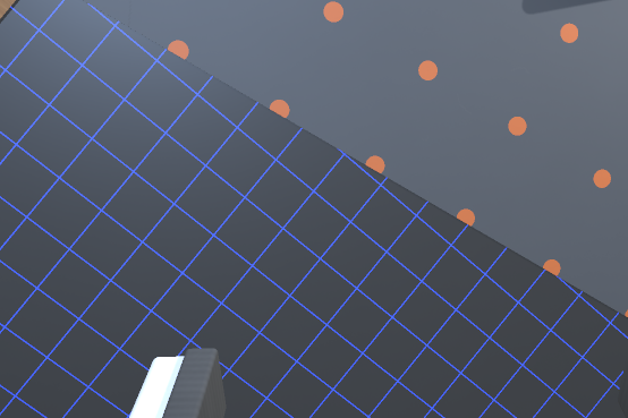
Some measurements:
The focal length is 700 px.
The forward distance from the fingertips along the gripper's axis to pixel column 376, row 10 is 8.9 inches.
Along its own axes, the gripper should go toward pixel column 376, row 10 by 0.2 inches to the left and 1.1 inches up.
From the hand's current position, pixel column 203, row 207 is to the left.
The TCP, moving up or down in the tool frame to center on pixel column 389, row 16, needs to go 1.0 inches up.
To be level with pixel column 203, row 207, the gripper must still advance 7.1 inches.
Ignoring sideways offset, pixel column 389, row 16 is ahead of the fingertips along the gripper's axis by 8.9 inches.
